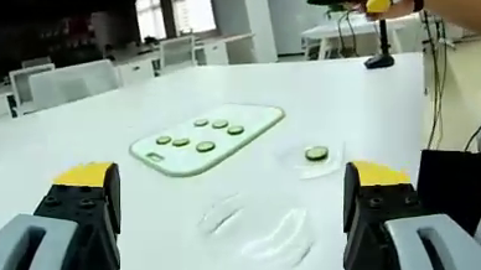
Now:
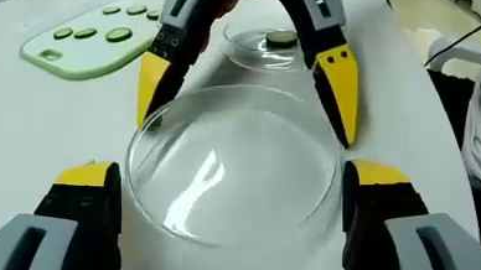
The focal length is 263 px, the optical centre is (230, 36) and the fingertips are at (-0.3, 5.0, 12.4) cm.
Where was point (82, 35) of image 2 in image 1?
[178, 143]
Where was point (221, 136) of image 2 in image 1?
[257, 222]
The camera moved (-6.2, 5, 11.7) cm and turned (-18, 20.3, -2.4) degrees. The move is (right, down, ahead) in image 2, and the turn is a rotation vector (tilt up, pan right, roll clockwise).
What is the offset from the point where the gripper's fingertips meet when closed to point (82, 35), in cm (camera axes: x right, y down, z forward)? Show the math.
Same point in image 1: (178, 143)
Lens distortion: too large to triangulate
Depth by eye ≈ 28.9 cm
Right of the camera ≈ -18.3 cm
Down from the camera ≈ -0.2 cm
Offset = (right, down, depth) - fingertips = (-18.3, -0.2, 28.9) - (-0.3, 5.0, 12.4) = (-18.0, -5.2, 16.5) cm
Between the fingers? no
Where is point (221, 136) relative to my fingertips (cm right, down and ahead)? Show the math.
Same point in image 1: (257, 222)
Lens distortion: too large to triangulate
Depth by eye ≈ 14.6 cm
Right of the camera ≈ -0.5 cm
Down from the camera ≈ 5.9 cm
Offset = (right, down, depth) - fingertips = (-0.5, 5.9, 14.6) - (-0.3, 5.0, 12.4) = (-0.2, 0.9, 2.2) cm
Between the fingers? no
